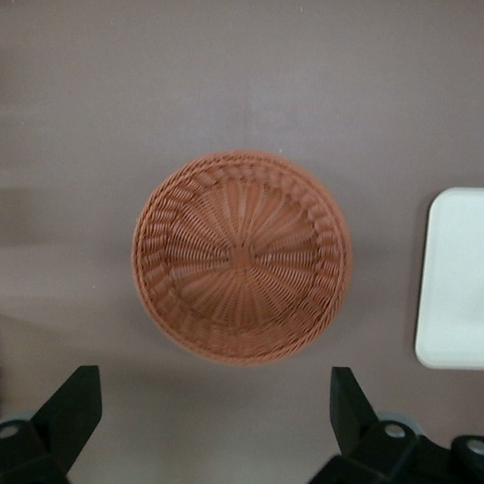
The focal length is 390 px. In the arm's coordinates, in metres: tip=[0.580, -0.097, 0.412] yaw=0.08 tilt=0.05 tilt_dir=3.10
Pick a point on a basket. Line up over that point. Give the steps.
Basket: at (243, 251)
Where the gripper would land: (252, 239)
Error right in the image ≈ -0.013 m
Error up in the image ≈ -0.017 m
Image right, in the arm's axes = (cos(yaw), sin(yaw)) = (cos(0.08), sin(0.08)) = (0.997, 0.080)
Image up, in the arm's axes = (-sin(yaw), cos(yaw)) = (-0.080, 0.997)
Move = error right × image right + error up × image up = -0.013 × (0.997, 0.080) + (-0.017) × (-0.080, 0.997) = (-0.012, -0.018) m
Goal = tip + move = (0.580, -0.097) + (-0.012, -0.018) = (0.568, -0.115) m
Length of the move = √((-0.012)² + (-0.018)²) = 0.022 m
Lined up to begin with (within 0.02 m)? 0.022 ≥ 0.02, so no
